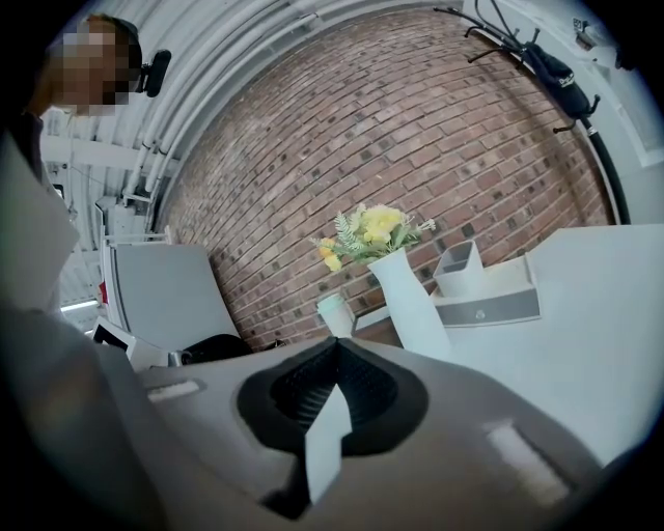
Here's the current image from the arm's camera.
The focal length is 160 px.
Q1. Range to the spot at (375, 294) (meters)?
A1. 0.569

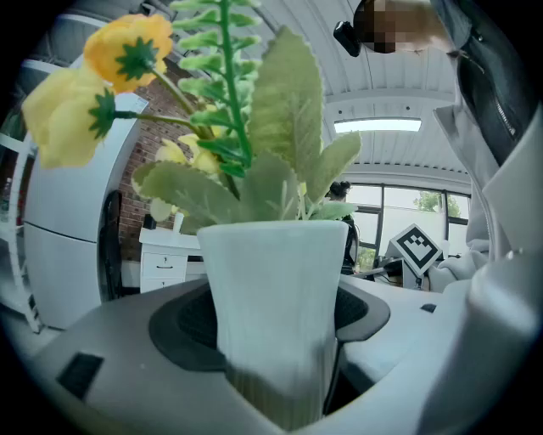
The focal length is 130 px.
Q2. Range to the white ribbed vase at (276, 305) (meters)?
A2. 0.060

